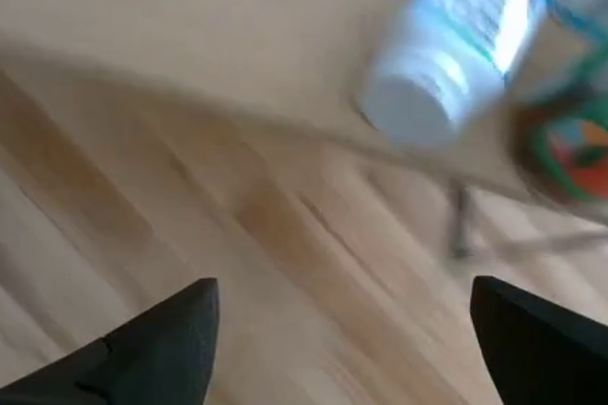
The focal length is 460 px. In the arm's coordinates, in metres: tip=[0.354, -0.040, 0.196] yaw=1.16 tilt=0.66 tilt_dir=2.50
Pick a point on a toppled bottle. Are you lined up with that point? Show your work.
Toppled bottle: at (449, 53)
Going straight down, the gripper lands at: (269, 329)
Gap right in the image ≈ 0.044 m
Gap up in the image ≈ 0.090 m
Image right, in the arm's axes = (cos(yaw), sin(yaw)) = (cos(1.16), sin(1.16)) = (0.399, 0.917)
Image up, in the arm's axes = (-sin(yaw), cos(yaw)) = (-0.917, 0.399)
Move = gap right × image right + gap up × image up = 0.044 × (0.399, 0.917) + 0.090 × (-0.917, 0.399) = (-0.065, 0.076) m
Goal = tip + move = (0.354, -0.040) + (-0.065, 0.076) = (0.289, 0.036) m
Distance to move = √((-0.065)² + 0.076²) = 0.100 m
Lined up (within 0.02 m)? 0.100 ≥ 0.02, so no
